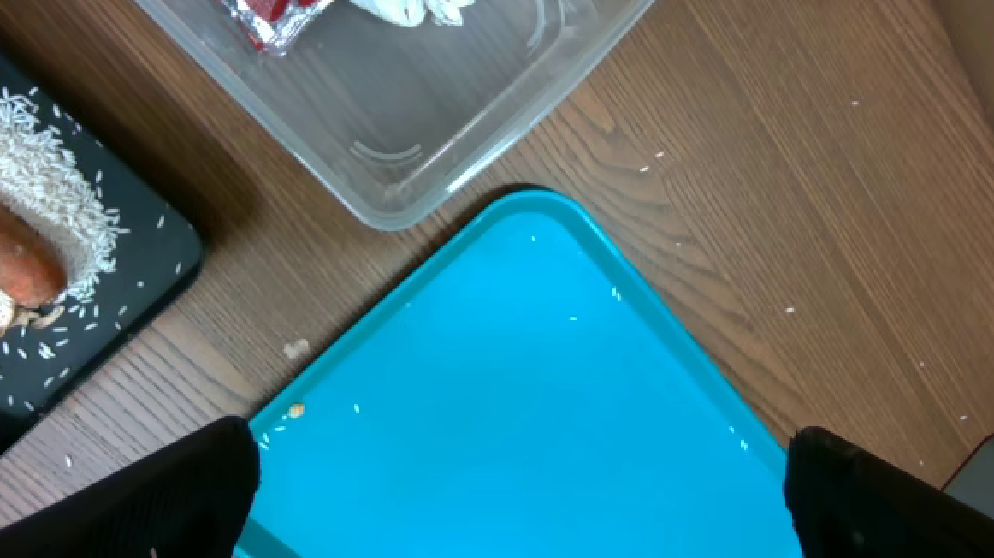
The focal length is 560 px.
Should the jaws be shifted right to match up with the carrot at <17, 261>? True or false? false
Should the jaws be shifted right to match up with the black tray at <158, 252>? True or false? false
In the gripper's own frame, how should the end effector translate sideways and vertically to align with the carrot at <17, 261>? left: 25.5 cm, down: 5.3 cm
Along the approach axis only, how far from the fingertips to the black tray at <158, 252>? 19.7 cm
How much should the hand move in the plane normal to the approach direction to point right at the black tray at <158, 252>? left: 19.8 cm, down: 5.9 cm
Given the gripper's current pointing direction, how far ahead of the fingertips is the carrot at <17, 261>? 17.5 cm
